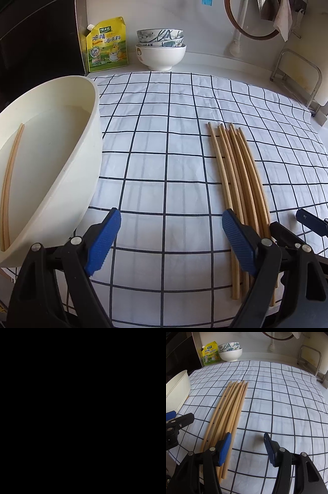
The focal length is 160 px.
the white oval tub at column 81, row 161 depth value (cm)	10
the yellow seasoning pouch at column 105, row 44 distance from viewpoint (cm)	33
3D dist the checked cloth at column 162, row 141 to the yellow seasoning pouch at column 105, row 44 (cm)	39
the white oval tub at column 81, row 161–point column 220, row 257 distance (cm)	15
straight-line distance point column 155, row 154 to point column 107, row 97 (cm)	18
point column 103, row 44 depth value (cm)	33
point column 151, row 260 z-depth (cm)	12
